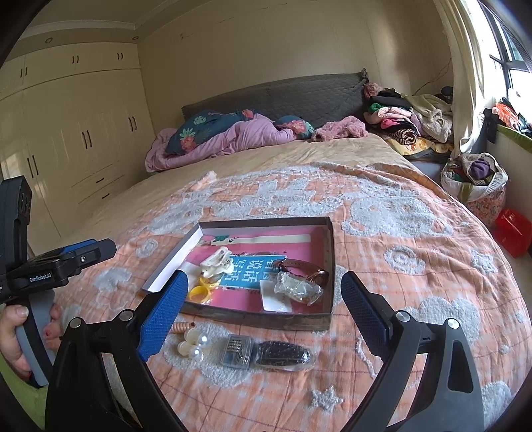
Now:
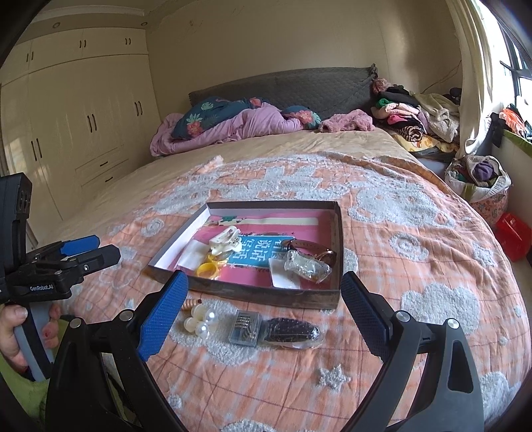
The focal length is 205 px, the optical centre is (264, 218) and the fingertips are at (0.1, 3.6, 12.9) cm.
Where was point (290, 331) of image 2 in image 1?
[280, 355]
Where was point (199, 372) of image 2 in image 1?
[194, 394]
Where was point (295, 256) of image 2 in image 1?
[285, 278]
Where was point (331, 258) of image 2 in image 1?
[322, 278]
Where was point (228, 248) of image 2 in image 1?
[219, 270]
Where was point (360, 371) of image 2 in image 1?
[353, 392]
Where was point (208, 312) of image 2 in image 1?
[200, 336]
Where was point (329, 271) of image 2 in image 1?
[320, 293]
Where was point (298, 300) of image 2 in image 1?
[289, 323]
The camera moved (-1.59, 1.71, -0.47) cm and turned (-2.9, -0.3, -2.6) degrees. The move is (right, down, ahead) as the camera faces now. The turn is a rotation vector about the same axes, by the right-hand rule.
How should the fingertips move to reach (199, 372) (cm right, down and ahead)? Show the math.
Match in image 1: (194, 394)
Lens distortion: too large to triangulate
Depth: about 18.4 cm
Right of the camera: about -7.8 cm
Down from the camera: about 18.4 cm
Offset = (right, down, depth) - fingertips = (-7.8, 18.4, 18.4) - (0.1, 3.6, 12.9) = (-7.9, 14.8, 5.5) cm
Is that point where the fingertips would close? no
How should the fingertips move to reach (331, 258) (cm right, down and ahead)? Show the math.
Match in image 1: (322, 278)
Lens distortion: too large to triangulate
Depth: about 28.5 cm
Right of the camera: about 9.8 cm
Down from the camera: about 5.9 cm
Offset = (right, down, depth) - fingertips = (9.8, 5.9, 28.5) - (0.1, 3.6, 12.9) = (9.7, 2.3, 15.6) cm
Is that point where the fingertips would close? no
